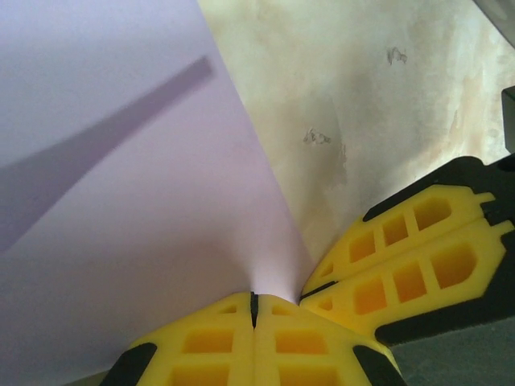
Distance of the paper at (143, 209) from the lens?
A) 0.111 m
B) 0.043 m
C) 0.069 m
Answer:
C
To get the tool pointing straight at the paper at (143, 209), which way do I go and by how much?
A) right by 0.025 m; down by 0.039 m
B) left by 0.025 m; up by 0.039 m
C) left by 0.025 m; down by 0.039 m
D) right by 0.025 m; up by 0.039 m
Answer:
B
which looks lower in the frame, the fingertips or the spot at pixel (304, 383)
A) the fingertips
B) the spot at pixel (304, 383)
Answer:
B
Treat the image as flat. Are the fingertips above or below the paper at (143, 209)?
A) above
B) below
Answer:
B
